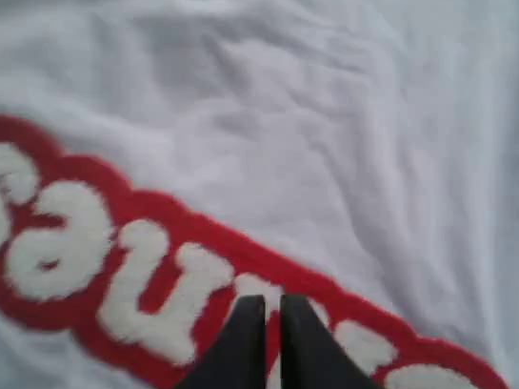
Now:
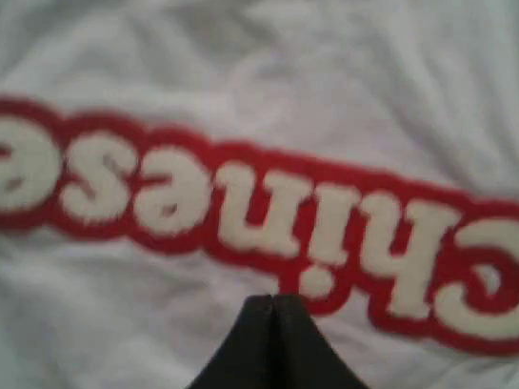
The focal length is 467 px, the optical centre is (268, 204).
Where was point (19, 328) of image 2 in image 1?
out of view
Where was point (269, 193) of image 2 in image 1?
[180, 270]
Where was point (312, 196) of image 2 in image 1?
[230, 287]
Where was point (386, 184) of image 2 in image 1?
[319, 292]
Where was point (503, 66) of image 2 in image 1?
[470, 191]
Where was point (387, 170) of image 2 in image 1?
[325, 276]
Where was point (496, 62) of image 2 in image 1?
[463, 185]
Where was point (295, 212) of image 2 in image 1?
[204, 302]
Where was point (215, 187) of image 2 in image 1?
[116, 246]
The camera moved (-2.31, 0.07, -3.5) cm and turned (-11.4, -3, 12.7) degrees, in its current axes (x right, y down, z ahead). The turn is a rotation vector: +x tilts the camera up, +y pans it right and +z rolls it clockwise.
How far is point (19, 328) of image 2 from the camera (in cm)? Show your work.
Match in image 1: out of view, so can't triangulate
Estimated depth ≈ 23.5 cm
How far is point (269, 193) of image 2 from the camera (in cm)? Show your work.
Match in image 1: (180, 270)
Lens distortion: small
Without the rotation = (180, 270) rotated by (11.4, 3, -12.7) degrees = (212, 192)
Parallax in x = 212 − 269 = -57 px
Pixels from centre = 212 − 268 = -56 px
Depth = (focal length × move right − pixels from centre × move ahead) ÷ parallax = (467 × (-2.31) − (-56) × (-3.5)) ÷ (-57) = (-1078.77 − 196) ÷ (-57) = -1274.77 ÷ (-57) = 22.4 cm
